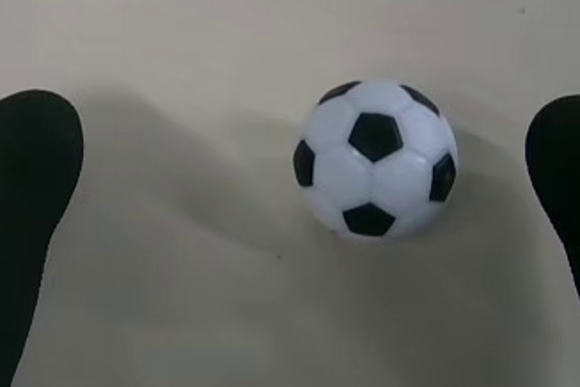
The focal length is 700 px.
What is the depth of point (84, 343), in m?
0.090
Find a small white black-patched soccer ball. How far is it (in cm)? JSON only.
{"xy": [376, 160], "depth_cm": 9.7}
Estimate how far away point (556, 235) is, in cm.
10.1
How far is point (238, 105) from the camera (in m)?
0.114
